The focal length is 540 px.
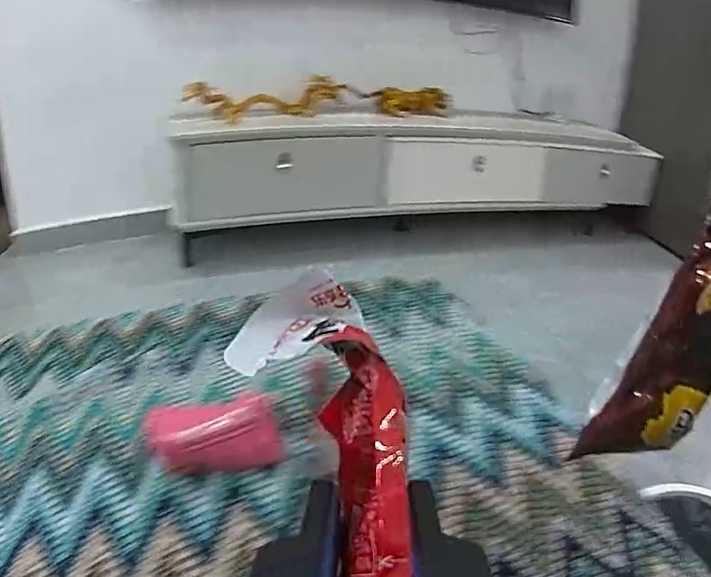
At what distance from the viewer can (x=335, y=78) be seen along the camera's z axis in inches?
68.32

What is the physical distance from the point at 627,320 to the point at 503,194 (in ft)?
2.08

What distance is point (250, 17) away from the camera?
61.10 inches

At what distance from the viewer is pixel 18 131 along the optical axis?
4.876ft

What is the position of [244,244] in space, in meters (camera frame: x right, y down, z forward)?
(-0.363, -0.148, 1.757)

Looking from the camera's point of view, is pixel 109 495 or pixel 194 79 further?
pixel 194 79

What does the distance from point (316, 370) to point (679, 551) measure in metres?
0.29

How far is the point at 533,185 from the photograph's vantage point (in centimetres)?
186.1

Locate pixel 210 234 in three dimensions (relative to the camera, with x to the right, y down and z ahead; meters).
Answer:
(-0.491, -0.192, 1.795)

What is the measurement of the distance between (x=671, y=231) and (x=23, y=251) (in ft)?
8.18

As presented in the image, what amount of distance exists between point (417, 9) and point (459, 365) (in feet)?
5.42

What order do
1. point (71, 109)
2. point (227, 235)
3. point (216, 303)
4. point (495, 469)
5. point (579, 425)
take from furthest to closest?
point (227, 235) → point (71, 109) → point (216, 303) → point (579, 425) → point (495, 469)

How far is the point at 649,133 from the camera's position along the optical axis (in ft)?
6.54

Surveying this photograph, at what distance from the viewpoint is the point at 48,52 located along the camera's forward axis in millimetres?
1400

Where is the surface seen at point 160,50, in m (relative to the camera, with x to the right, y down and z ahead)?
(-0.610, -0.765, 1.517)

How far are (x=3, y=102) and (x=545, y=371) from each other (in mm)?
1812

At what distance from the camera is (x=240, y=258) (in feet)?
5.44

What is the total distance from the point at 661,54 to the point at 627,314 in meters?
1.19

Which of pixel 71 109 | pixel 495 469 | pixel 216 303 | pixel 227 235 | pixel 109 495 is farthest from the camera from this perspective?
pixel 227 235

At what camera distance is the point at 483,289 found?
1576mm

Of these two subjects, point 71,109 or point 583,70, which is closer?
point 71,109

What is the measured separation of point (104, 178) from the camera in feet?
5.45

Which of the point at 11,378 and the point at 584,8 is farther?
the point at 584,8
